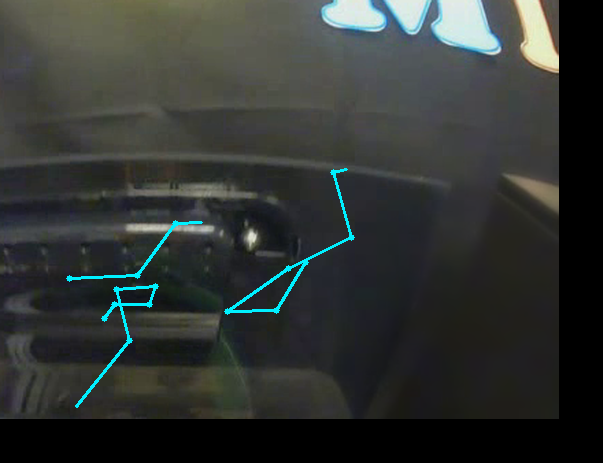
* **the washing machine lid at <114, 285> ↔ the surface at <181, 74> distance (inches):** 21
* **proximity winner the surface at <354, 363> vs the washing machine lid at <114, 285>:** washing machine lid at <114, 285>
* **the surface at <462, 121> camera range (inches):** 32
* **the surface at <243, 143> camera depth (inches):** 28
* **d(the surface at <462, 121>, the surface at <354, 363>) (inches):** 28
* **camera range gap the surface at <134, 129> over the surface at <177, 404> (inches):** 16
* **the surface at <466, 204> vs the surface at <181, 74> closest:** surface at <181, 74>
